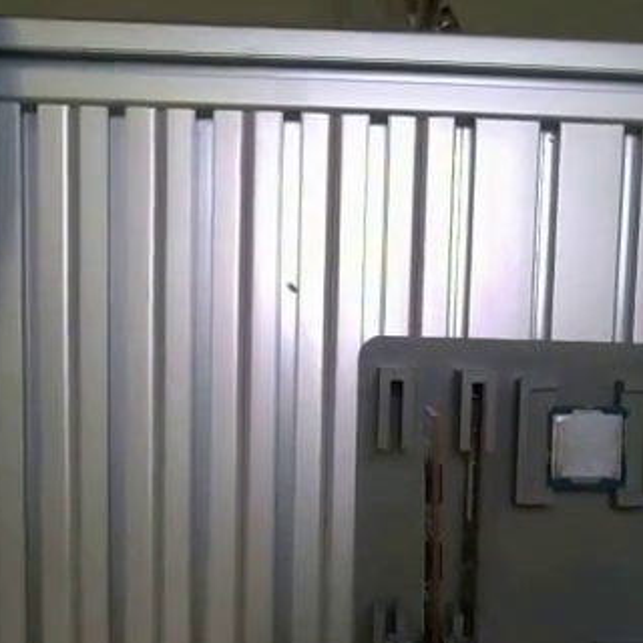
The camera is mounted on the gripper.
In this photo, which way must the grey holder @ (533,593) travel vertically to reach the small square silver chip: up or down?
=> Up
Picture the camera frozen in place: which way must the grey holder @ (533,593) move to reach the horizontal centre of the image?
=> Left
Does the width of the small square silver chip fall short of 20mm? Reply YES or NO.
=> NO
